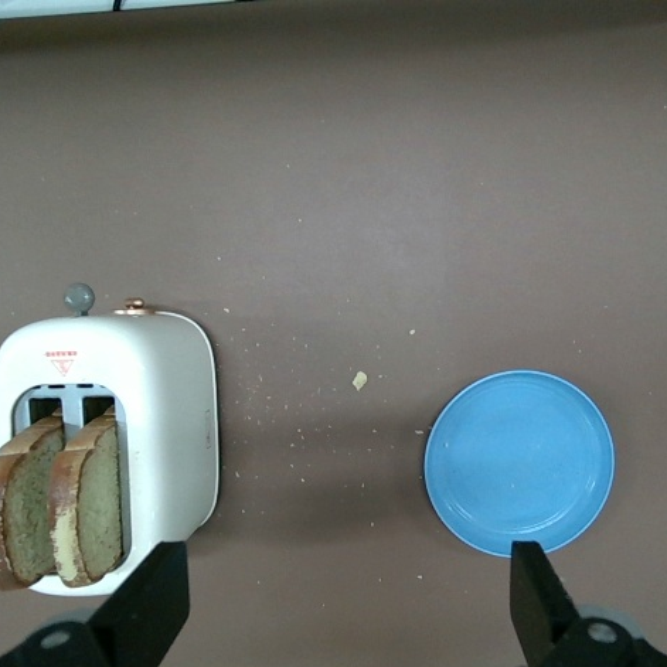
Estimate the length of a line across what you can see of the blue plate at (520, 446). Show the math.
Real span ≈ 19.8 cm
Edges: (424, 474), (613, 450)
Span in pixels = √((613 - 424)² + (474 - 450)²) = 191 px
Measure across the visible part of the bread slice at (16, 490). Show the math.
Real span ≈ 10.5 cm
Edges: (8, 588), (21, 432)
Span in pixels = √((21 - 8)² + (588 - 432)²) = 157 px
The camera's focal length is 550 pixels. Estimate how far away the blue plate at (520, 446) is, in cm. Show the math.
Distance = focal length · real span / span in pixels = 550 · 19.8 / 191 = 57.0 cm
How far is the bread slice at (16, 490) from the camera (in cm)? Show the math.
Distance = focal length · real span / span in pixels = 550 · 10.5 / 157 = 36.8 cm
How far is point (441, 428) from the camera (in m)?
0.575
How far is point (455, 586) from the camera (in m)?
0.597
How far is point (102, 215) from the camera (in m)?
0.567
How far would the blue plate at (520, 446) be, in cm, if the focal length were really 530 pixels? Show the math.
Distance = focal length · real span / span in pixels = 530 · 19.8 / 191 = 54.9 cm
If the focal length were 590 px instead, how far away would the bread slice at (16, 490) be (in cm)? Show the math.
Distance = focal length · real span / span in pixels = 590 · 10.5 / 157 = 39.5 cm
